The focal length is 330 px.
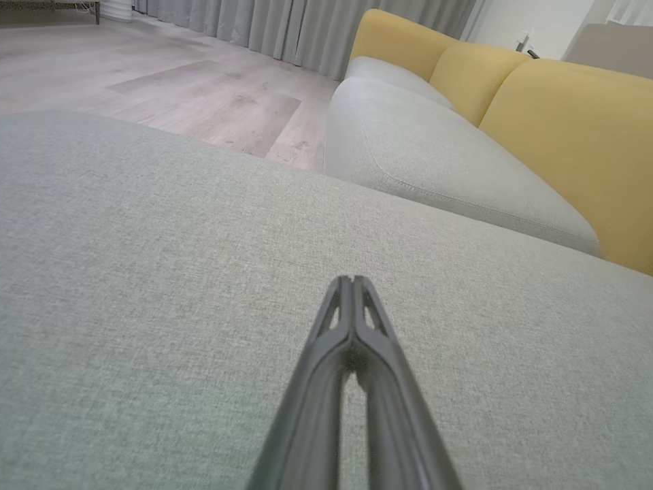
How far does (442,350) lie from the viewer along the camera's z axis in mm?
194

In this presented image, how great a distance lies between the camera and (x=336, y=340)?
2.98 inches

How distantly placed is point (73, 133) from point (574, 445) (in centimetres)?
44.7

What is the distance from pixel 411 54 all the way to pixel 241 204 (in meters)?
2.68

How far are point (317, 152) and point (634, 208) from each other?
46.18 inches

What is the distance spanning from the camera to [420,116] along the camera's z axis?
0.93m

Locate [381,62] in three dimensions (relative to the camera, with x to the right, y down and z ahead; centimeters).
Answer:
(37.5, -124.1, 227.9)

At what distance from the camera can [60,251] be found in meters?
0.19

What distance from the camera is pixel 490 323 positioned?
226 millimetres

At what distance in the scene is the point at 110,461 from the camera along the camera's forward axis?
11.7cm

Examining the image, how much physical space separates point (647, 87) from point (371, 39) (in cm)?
214.7

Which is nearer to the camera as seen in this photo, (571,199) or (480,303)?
(480,303)

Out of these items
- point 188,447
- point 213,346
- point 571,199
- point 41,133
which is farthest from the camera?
point 571,199

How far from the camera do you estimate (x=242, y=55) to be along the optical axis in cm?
289.4

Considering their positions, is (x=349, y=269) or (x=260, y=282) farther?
(x=349, y=269)

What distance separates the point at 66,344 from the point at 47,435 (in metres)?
0.04

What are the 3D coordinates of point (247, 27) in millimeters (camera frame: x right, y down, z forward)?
(-727, -2027, 3190)

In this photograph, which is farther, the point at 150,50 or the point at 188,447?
the point at 150,50

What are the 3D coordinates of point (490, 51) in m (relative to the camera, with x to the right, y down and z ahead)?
(0.839, -0.997, 1.666)

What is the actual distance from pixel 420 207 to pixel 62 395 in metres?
0.36

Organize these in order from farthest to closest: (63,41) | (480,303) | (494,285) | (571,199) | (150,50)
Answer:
1. (150,50)
2. (63,41)
3. (571,199)
4. (494,285)
5. (480,303)

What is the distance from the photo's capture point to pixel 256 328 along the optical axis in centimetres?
17.5

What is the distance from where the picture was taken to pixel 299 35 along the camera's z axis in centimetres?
319.5
